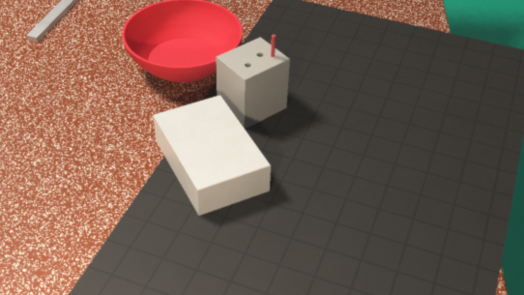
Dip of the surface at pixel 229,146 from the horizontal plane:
0 degrees
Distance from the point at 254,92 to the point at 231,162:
115 mm
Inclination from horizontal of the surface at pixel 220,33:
52 degrees
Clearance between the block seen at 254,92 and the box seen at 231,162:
14 mm
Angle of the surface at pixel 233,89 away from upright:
0 degrees
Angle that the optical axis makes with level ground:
44 degrees
